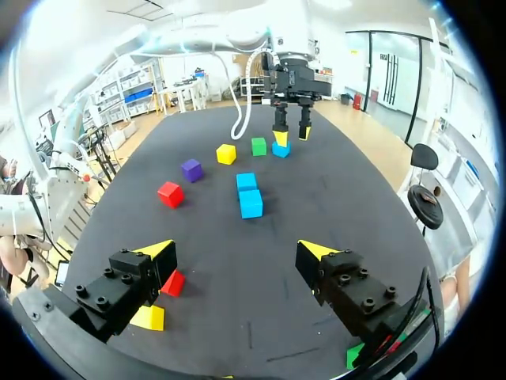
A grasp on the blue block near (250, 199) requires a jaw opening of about 0.03 meters.
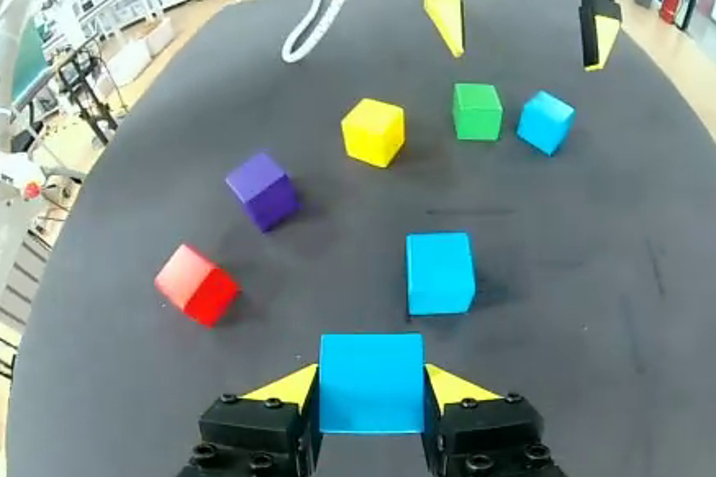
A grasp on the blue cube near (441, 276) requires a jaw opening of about 0.03 meters.
